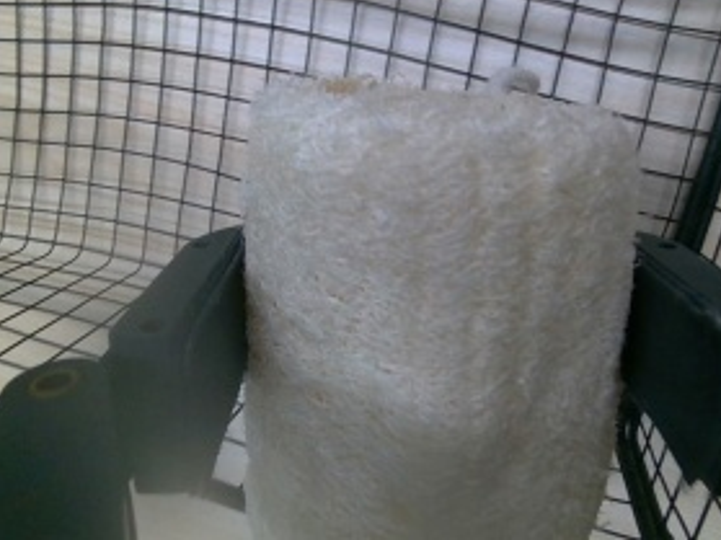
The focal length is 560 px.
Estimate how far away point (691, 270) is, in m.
0.08
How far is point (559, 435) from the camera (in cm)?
7.8
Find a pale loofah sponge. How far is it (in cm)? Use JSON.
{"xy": [440, 226], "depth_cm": 6.7}
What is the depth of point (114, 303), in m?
0.22
